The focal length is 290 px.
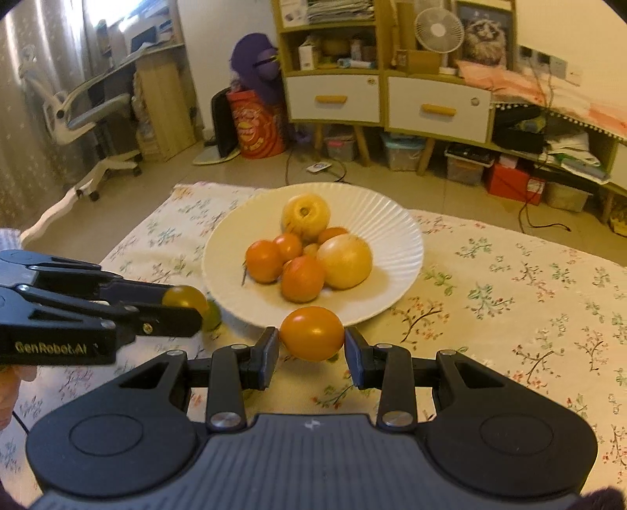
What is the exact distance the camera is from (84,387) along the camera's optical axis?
0.210 metres

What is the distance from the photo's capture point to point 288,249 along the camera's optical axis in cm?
28.1

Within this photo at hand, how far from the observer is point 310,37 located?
2.875ft

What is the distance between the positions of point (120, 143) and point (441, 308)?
7.139ft

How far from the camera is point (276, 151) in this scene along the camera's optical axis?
1305mm

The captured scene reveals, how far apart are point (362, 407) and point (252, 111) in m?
1.280

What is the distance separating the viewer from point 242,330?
0.256 meters

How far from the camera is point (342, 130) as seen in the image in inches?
42.47

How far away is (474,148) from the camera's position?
0.882 metres

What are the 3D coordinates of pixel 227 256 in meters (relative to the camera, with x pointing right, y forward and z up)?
(-0.082, 0.279, 0.010)

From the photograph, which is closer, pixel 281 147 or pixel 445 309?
pixel 445 309

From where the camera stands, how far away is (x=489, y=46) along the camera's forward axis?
71.4 cm

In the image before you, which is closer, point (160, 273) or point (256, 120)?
point (160, 273)

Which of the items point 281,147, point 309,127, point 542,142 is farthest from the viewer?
point 281,147

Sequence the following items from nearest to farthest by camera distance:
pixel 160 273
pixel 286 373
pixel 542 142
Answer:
pixel 286 373
pixel 160 273
pixel 542 142

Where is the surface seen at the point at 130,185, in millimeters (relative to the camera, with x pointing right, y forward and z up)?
(-1037, 1399, 465)

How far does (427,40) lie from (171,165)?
145.1cm

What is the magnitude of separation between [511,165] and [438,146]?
0.301 m

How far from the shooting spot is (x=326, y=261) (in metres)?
0.248

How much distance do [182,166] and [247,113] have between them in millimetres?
512

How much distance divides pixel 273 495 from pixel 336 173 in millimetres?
1147

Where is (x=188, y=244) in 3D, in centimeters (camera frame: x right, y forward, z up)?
(-15.2, 34.0, 2.7)

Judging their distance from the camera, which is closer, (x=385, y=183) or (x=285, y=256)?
(x=285, y=256)
